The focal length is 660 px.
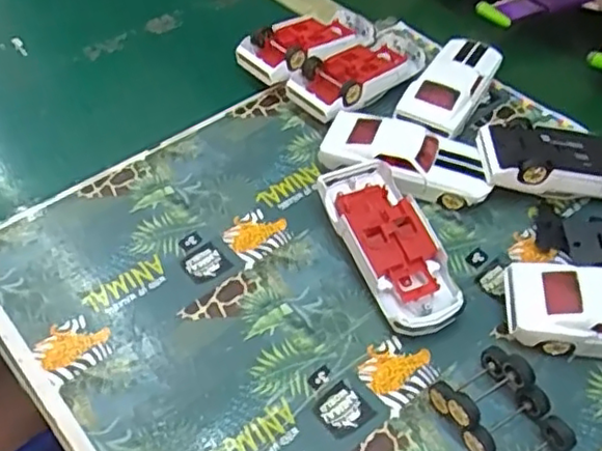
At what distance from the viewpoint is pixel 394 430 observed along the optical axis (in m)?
0.380

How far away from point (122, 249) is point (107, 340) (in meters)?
0.074

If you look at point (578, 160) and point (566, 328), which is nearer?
point (566, 328)

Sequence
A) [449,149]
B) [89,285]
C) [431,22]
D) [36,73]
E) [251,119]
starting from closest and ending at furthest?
[89,285], [449,149], [251,119], [36,73], [431,22]

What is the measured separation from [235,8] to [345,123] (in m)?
0.236

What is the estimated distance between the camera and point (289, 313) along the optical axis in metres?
0.432

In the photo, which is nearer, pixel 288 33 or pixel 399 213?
pixel 399 213

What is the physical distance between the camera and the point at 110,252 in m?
0.464

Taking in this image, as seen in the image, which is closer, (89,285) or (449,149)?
(89,285)

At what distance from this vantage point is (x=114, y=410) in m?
0.386

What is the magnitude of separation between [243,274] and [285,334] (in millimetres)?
56

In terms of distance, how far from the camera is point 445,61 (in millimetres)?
572

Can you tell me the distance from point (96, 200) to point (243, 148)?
0.402ft

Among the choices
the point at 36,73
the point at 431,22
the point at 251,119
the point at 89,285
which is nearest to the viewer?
the point at 89,285

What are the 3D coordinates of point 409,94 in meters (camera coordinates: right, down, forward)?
(0.088, -0.106, 0.536)

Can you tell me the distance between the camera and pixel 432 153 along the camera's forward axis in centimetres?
49.5

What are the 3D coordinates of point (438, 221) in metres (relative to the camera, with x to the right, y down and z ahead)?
(0.101, -0.003, 0.486)

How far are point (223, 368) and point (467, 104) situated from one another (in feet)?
0.951

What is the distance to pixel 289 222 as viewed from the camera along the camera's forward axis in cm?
48.3

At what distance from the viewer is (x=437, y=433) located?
0.378 m

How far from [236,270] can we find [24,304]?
5.56 inches

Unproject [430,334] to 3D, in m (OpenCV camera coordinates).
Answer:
(0.082, 0.069, 0.419)

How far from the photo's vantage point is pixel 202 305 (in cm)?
43.6
